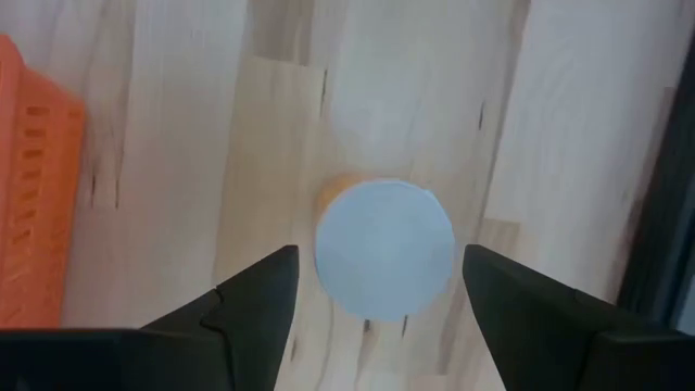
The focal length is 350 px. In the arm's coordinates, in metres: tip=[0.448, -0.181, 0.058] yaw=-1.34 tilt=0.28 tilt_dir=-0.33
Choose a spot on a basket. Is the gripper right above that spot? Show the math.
Basket: pixel (41, 113)
Where the gripper would land: (383, 257)
Error right in the picture ≈ -0.106 m
Error up in the picture ≈ 0.043 m
Picture right, in the arm's axes = (cos(yaw), sin(yaw)) = (cos(-1.34), sin(-1.34)) = (0.229, -0.973)
Picture up, in the arm's axes = (-sin(yaw), cos(yaw)) = (0.973, 0.229)
Move = error right × picture right + error up × picture up = -0.106 × (0.229, -0.973) + 0.043 × (0.973, 0.229) = (0.018, 0.113) m
New position = tip + move = (0.448, -0.181) + (0.018, 0.113) = (0.466, -0.068) m
Distance to move = √(0.018² + 0.113²) = 0.114 m
Lined up (within 0.02 m)? 0.114 ≥ 0.02, so no
